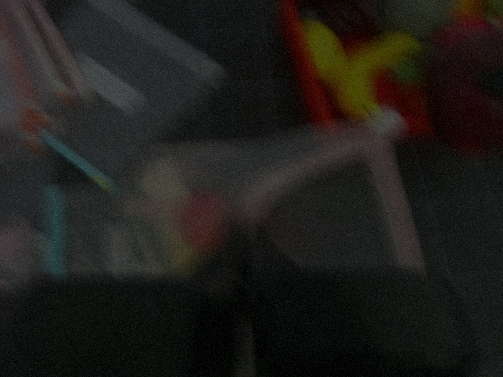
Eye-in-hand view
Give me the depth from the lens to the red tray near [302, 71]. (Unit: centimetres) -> 42.8 cm
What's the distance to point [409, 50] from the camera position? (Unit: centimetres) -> 46.8 cm
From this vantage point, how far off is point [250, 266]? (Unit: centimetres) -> 9.0 cm
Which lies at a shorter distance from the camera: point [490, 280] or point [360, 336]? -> point [360, 336]
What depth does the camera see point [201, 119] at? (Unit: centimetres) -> 46.0 cm
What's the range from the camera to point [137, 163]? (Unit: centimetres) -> 42.8 cm
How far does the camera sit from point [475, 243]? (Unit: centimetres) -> 43.6 cm
